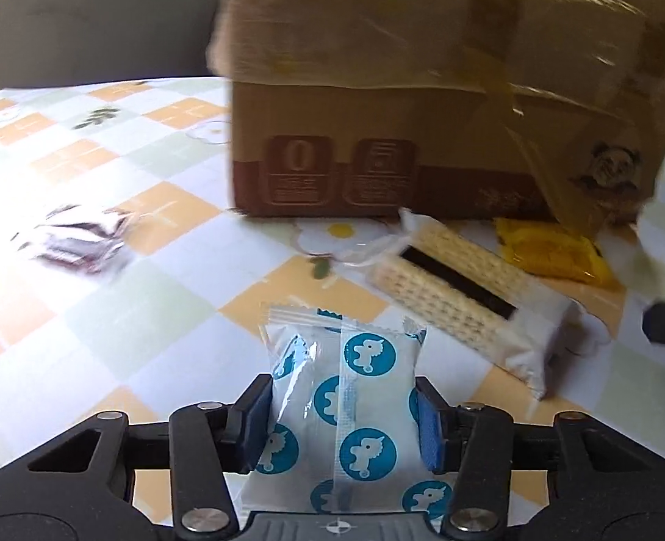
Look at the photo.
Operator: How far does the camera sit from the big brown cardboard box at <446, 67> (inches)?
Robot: About 7.7 inches.
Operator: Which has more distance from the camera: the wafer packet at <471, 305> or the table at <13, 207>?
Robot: The table.
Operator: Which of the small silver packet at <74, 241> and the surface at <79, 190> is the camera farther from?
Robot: The surface at <79, 190>.
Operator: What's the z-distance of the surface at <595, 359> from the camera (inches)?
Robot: About 7.7 inches.
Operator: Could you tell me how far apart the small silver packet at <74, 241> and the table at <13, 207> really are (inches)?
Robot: About 2.9 inches.
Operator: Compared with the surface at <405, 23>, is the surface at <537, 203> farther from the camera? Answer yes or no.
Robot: Yes.
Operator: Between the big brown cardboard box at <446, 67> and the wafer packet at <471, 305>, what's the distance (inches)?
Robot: About 4.4 inches.
